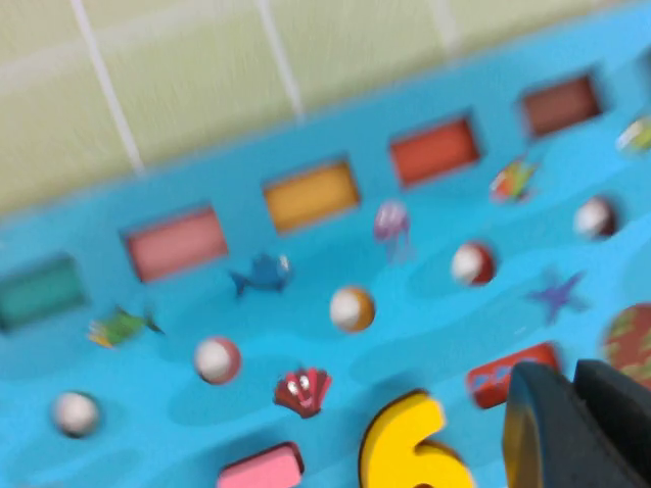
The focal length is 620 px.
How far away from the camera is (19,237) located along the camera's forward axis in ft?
0.545

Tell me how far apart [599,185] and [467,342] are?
6.0 centimetres

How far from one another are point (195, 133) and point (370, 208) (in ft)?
0.198

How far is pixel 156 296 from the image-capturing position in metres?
0.168

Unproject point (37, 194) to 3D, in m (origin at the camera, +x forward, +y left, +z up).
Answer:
(0.187, 0.086, 0.015)

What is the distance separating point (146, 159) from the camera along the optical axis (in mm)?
191

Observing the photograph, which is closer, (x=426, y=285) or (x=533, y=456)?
(x=533, y=456)

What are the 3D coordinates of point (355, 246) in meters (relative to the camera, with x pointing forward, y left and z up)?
(0.174, -0.008, -0.001)

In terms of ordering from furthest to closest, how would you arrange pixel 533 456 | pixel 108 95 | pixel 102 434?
pixel 108 95 → pixel 102 434 → pixel 533 456

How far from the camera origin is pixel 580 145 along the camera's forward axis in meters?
0.182

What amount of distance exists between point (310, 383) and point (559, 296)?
0.076 meters

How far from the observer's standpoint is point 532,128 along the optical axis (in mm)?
185

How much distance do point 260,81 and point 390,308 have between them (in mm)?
82

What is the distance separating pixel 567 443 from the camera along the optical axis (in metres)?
0.083

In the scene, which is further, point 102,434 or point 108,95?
point 108,95

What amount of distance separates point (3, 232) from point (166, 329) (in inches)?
1.95

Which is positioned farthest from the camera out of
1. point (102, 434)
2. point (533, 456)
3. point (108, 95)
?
point (108, 95)

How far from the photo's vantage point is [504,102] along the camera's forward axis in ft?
0.595

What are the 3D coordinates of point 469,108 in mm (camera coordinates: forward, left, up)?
(180, -41, 39)

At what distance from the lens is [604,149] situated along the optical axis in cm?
18.3

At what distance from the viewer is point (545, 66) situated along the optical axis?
0.184 meters

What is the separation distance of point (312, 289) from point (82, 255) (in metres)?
0.062

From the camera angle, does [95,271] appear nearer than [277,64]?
Yes
